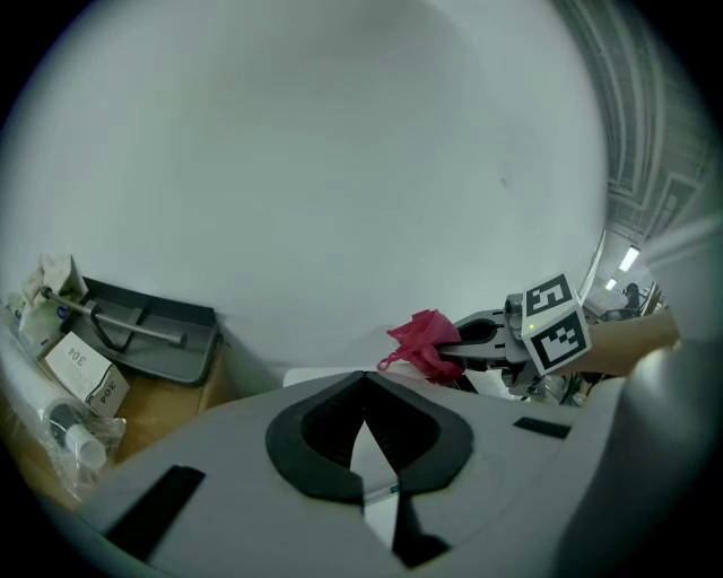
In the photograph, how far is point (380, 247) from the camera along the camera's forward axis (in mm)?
233

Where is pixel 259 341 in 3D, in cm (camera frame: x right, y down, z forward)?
(-16.9, 8.7, 25.0)

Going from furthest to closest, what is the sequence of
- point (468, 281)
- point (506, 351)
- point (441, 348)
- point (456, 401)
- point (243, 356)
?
point (468, 281) > point (243, 356) > point (441, 348) > point (506, 351) > point (456, 401)

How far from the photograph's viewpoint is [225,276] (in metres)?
0.188

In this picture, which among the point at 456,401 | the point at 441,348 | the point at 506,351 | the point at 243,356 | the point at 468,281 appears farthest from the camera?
the point at 468,281

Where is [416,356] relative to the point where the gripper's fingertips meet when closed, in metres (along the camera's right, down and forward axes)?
(0.062, 0.034, 0.095)

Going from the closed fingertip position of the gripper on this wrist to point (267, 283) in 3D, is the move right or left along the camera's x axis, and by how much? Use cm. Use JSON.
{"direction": "left", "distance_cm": 13.5}

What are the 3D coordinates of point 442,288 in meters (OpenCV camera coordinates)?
(0.152, 0.000, 0.305)

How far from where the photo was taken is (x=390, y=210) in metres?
0.212

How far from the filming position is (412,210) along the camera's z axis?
0.220 metres

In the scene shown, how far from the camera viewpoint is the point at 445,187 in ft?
0.708

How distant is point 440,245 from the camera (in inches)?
10.21

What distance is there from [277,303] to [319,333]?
0.086 meters

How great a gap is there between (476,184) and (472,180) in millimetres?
11

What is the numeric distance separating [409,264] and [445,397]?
216 millimetres

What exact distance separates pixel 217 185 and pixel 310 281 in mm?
165

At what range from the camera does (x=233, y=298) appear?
20.4cm

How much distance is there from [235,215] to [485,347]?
1.106 ft

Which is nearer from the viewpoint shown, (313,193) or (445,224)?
(313,193)

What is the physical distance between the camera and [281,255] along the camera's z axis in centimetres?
20.0

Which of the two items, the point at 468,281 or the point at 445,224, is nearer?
the point at 445,224

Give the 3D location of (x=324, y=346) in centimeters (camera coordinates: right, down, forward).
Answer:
(-6.6, 10.2, 28.9)

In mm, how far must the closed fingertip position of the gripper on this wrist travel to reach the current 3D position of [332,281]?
150

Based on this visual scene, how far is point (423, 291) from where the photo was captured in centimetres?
29.5

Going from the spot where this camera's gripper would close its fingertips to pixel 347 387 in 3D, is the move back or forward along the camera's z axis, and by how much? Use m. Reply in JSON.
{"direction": "back", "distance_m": 0.023}

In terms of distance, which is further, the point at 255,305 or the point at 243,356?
the point at 243,356

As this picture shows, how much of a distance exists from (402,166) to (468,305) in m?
0.322
